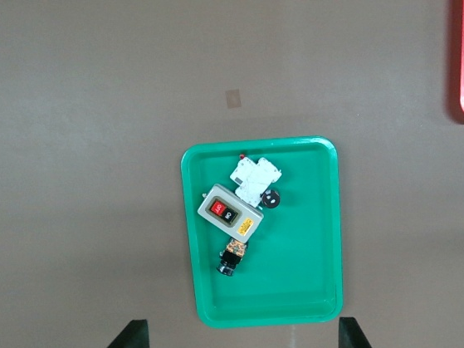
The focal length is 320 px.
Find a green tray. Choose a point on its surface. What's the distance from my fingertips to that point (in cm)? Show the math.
Where the fingertips would meet: pixel (245, 324), depth ≈ 16.4 cm
Green tray: pixel (285, 281), depth ≈ 59.8 cm
Forward = object depth - fingertip depth = 59.8 - 16.4 = 43.4 cm
Right of the fingertips ≈ 4.8 cm
Down from the fingertips ≈ 8.5 cm
Total distance = √(forward² + right² + down²) = √(43.4² + 4.8² + 8.5²) = 44.5 cm
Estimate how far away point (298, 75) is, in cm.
54.2
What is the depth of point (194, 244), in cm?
56.0
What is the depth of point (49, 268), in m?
0.604
